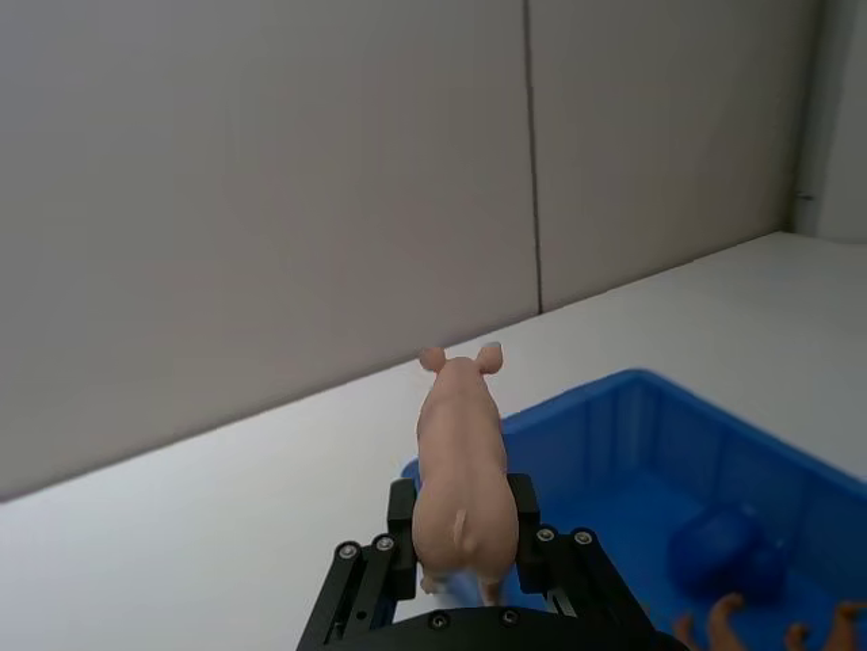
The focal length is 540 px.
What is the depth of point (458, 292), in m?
0.548
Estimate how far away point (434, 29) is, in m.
0.452
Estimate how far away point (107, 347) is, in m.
0.408
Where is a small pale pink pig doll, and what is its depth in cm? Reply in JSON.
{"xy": [465, 516], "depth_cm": 15.1}
